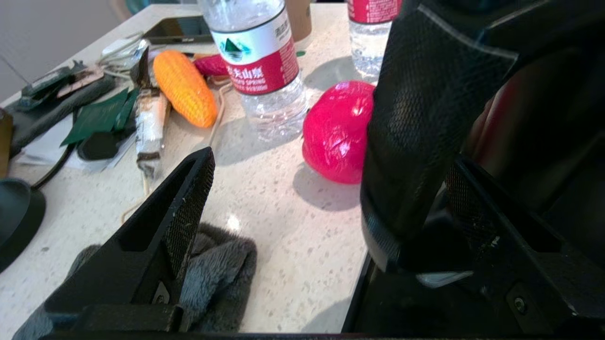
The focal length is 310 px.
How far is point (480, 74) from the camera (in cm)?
6.4
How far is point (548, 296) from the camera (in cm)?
6.8
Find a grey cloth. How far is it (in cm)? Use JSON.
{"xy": [217, 278], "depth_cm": 19.3}
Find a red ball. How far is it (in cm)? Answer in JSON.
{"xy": [337, 131], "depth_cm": 21.6}
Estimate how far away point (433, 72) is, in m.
0.070
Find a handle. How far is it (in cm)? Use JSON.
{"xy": [416, 118], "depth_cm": 7.9}
